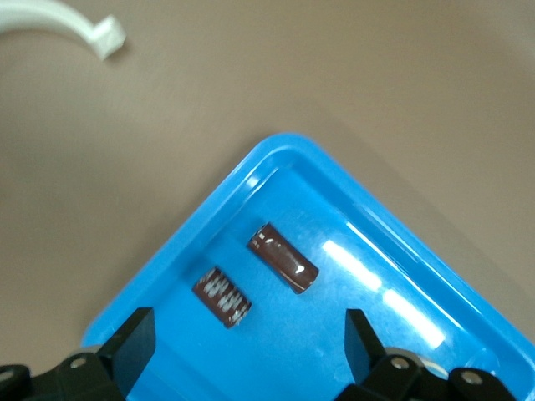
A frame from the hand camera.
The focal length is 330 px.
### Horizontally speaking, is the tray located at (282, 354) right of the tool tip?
yes

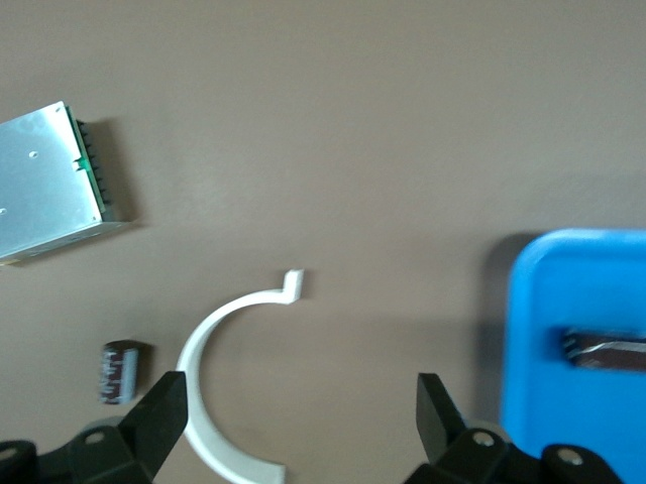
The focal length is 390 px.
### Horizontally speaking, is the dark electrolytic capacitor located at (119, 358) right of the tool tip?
no

